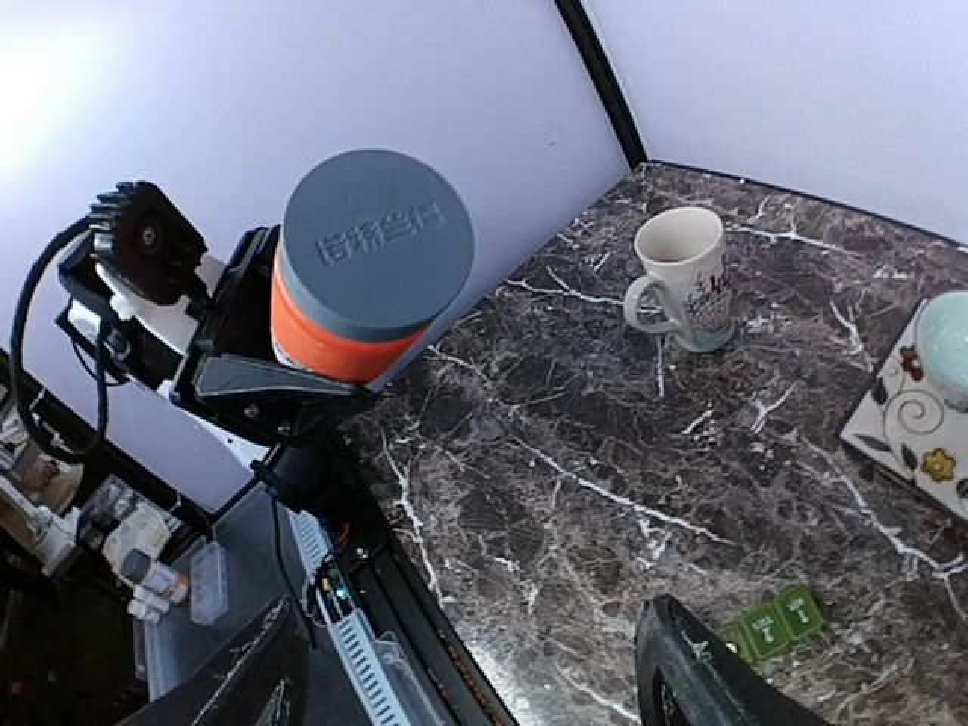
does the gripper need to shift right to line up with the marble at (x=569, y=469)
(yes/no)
yes

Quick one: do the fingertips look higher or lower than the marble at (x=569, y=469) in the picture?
In the picture, the fingertips appear lower than the marble at (x=569, y=469).

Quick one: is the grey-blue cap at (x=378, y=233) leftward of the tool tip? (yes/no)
yes

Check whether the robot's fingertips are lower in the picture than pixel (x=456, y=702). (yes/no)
No.

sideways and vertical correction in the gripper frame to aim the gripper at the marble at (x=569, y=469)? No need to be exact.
Move the gripper 10 centimeters to the right and 24 centimeters down.

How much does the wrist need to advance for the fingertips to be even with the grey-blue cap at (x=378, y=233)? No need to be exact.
Roughly 7 centimeters.

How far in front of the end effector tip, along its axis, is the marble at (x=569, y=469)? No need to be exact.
I'd say 37 centimeters.

